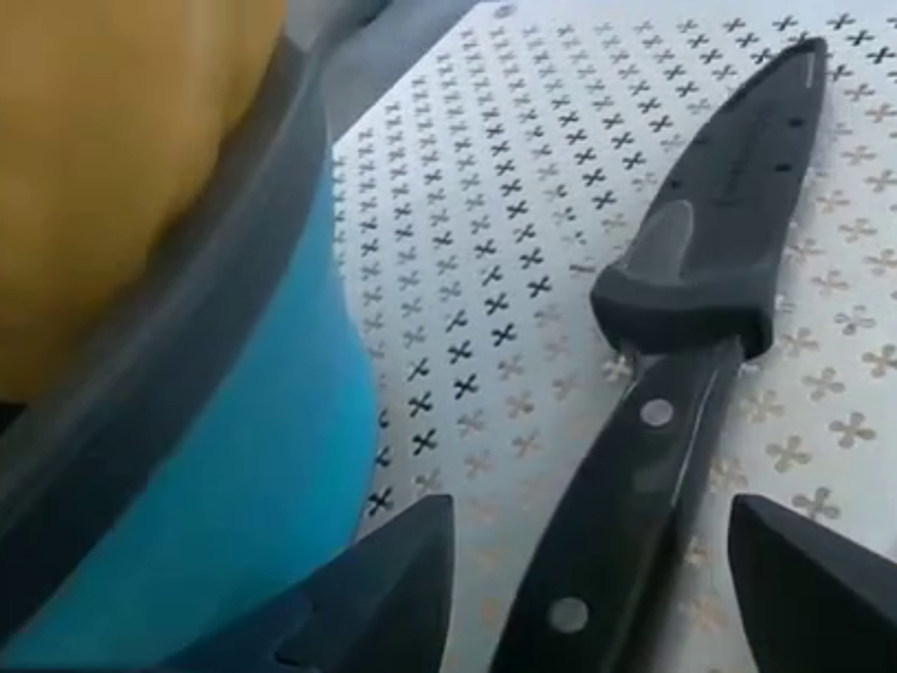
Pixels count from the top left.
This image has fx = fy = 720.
The lateral move that lines the hand up with the knife near (682, 295) is 1.4 cm right.
On the wrist cam picture, the knife near (682, 295) is away from where the fingers aim, vertically, by 3.1 cm up.
The forward distance from the fingertips along the tool axis to the knife near (682, 295) is 2.2 cm.
